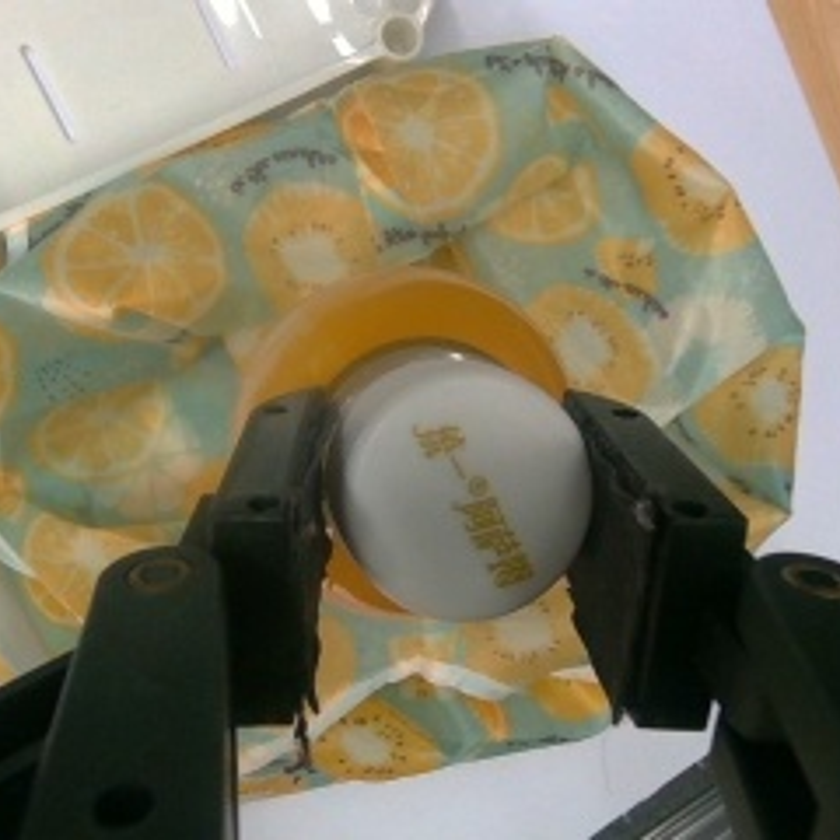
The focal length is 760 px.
Looking at this image, is the white cap near (456,481) too wide for a gripper whose fingers open to 0.046 meters?
(a) Yes
(b) No
=> (b)
hey, quick one: if someone slid the white cap near (456,481) over to the fruit-print cloth near (484,166), would it be getting closer to the camera or farther from it?
(a) closer
(b) farther
=> (b)
If someone slid the white cap near (456,481) over to the fruit-print cloth near (484,166), would it travel up or down in the frame?
(a) up
(b) down
=> (a)
